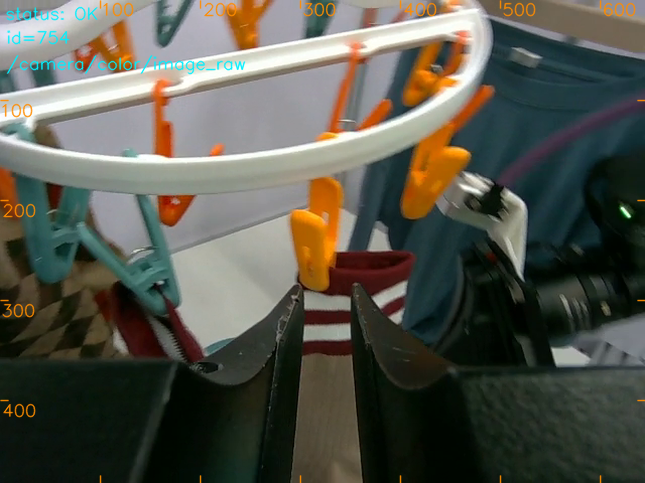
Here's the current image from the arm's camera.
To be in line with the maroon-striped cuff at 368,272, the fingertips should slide 2 cm to the right.
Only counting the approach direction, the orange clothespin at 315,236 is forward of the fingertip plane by 3 cm.
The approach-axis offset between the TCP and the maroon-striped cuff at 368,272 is 3 cm.
